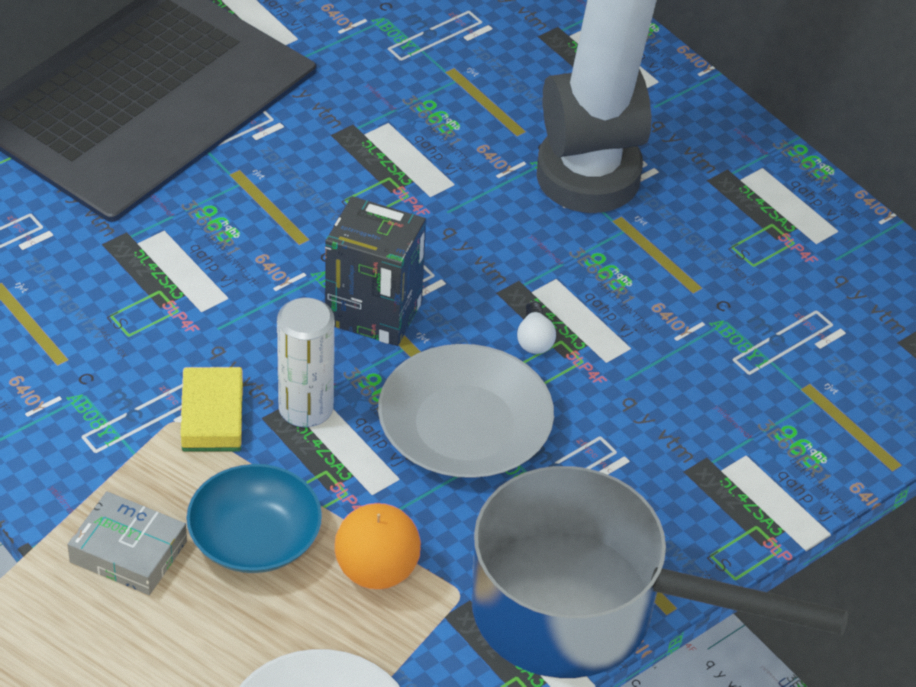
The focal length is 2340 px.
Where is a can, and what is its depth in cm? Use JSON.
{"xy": [305, 362], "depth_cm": 220.0}
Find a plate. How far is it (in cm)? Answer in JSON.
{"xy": [466, 410], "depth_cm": 229.4}
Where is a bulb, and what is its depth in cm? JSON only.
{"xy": [536, 330], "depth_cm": 232.7}
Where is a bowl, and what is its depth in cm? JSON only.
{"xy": [253, 517], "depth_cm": 219.2}
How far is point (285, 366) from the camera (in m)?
2.215
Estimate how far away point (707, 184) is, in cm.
253.3
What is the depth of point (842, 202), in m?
2.523
